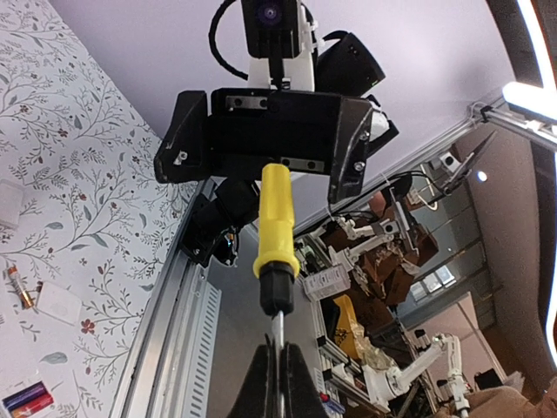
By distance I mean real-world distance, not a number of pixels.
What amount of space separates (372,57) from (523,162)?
11.579 ft

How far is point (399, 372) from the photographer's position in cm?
81.3

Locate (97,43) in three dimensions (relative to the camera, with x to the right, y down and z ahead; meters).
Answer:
(-0.442, -0.397, 0.568)

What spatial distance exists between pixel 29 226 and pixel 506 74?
3.587 feet

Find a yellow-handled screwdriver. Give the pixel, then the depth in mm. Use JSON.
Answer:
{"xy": [277, 222], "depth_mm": 132}

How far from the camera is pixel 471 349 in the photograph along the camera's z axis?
8.234 feet

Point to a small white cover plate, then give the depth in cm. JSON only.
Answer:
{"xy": [60, 301], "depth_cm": 23.9}

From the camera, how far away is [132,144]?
52.5cm

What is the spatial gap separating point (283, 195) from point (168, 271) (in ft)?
1.148

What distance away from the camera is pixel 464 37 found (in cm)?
58.7

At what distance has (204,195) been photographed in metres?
0.667

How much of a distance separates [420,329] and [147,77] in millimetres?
3790

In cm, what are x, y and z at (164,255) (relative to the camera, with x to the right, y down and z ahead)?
(-17.6, 8.0, 44.4)

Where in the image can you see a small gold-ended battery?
(19, 286)

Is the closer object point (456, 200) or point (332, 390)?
point (332, 390)

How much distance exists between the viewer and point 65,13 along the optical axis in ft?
1.696

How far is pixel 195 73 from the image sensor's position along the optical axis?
62.9cm

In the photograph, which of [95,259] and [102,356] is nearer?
[102,356]

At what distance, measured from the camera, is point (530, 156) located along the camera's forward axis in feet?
7.699

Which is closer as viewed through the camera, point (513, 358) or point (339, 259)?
point (339, 259)
